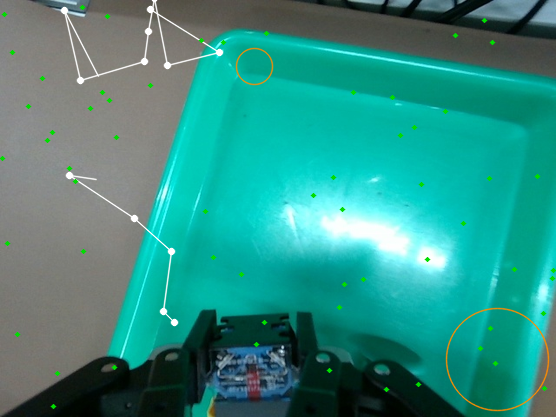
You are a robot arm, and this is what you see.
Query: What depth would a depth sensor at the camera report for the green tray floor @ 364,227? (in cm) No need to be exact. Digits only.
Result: 23
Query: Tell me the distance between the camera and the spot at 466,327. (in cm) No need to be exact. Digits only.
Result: 21
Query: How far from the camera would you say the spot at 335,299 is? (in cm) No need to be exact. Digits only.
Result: 23
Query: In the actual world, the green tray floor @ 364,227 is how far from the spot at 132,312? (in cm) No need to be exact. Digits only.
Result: 17
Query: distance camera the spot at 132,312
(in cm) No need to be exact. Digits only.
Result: 23
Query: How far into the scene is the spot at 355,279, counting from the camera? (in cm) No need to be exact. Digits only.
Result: 23
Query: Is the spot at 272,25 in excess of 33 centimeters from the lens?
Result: no
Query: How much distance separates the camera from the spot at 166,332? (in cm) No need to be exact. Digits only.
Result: 25
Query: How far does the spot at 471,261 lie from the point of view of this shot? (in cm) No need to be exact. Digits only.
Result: 22
